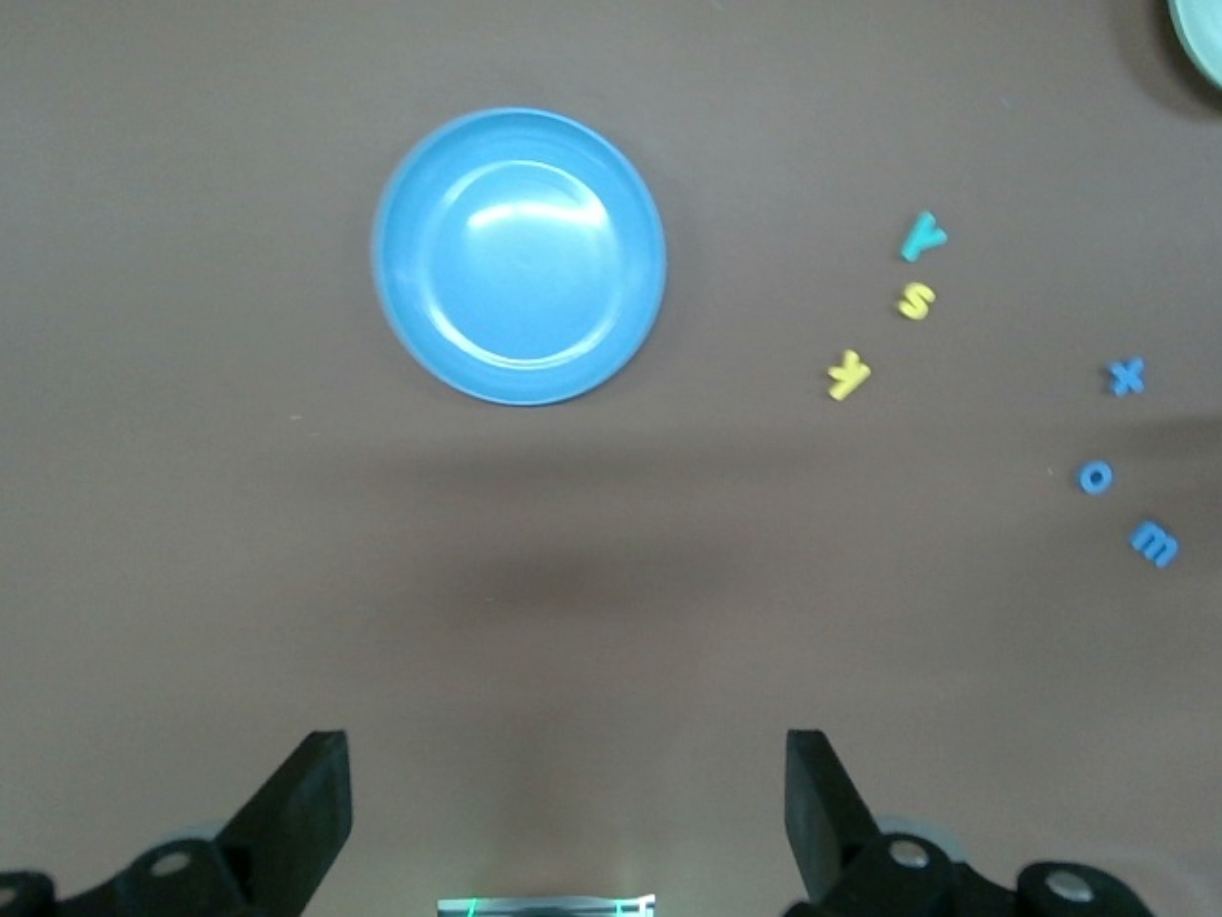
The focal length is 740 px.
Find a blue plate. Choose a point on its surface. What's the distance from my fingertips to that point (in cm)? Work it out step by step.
Where the fingertips would meet: at (570, 746), depth ≈ 16.4 cm
Blue plate: at (520, 247), depth ≈ 52.5 cm
Ahead = object depth - fingertip depth = 52.5 - 16.4 = 36.1 cm
Right of the fingertips ≈ -5.8 cm
Down from the fingertips ≈ -21.8 cm
Distance = sqrt(ahead^2 + right^2 + down^2) = sqrt(36.1^2 + (-5.8)^2 + (-21.8)^2) = 42.6 cm
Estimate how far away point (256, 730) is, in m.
0.615
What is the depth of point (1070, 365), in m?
0.566
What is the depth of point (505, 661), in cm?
60.7
